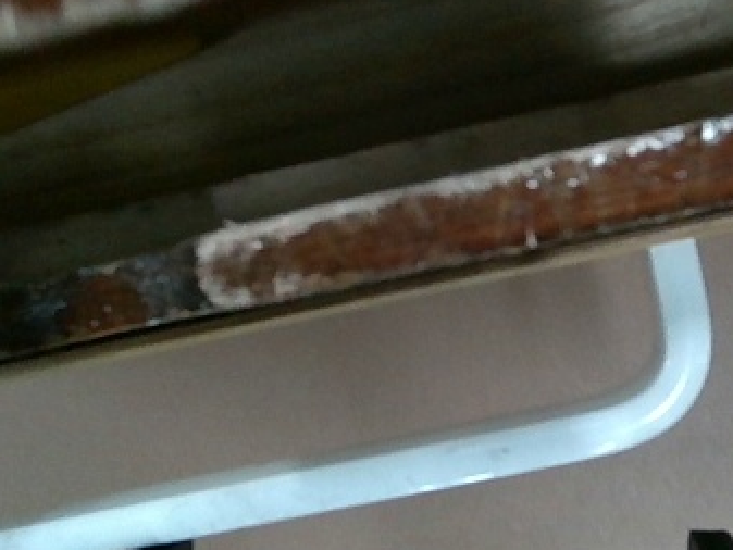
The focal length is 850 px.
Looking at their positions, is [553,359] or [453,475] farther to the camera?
[553,359]

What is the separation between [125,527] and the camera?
0.144 m

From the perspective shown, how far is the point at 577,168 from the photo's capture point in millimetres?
105

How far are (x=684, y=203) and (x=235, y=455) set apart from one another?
22.7cm

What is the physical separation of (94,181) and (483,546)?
0.168 m

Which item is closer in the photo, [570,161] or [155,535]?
[570,161]

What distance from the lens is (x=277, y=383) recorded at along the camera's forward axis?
298 millimetres

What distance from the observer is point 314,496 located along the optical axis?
0.458ft

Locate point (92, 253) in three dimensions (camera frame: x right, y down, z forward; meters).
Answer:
(-0.067, -0.006, 0.221)

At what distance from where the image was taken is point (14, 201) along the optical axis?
0.254 m

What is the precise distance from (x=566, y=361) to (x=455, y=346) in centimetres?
3.8

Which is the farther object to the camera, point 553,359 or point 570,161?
point 553,359

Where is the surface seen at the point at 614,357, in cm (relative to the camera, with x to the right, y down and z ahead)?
(8.3, 2.8, 27.4)

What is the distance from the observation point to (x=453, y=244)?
10.8 cm

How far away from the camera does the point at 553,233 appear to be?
0.349 feet

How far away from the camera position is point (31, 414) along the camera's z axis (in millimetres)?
317

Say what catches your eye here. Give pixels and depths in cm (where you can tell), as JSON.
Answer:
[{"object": "handle", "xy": [355, 477], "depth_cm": 13.9}, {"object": "yellow block", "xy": [31, 103]}]
